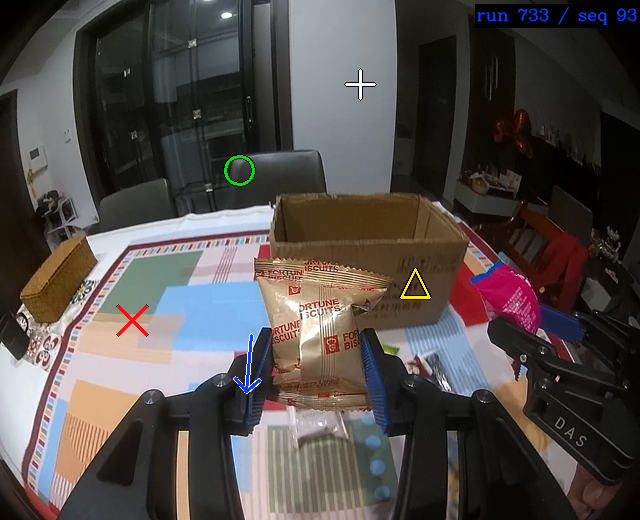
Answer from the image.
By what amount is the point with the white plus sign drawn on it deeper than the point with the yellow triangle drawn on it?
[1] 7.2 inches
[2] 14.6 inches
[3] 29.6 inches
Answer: [3]
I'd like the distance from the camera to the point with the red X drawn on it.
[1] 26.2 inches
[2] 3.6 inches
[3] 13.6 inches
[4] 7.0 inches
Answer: [3]
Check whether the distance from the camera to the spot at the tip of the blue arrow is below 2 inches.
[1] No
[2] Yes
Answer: [1]
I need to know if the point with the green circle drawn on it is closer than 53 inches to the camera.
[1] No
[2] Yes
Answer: [2]
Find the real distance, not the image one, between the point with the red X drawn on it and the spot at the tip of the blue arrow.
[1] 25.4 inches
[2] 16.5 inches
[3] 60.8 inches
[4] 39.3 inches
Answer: [2]
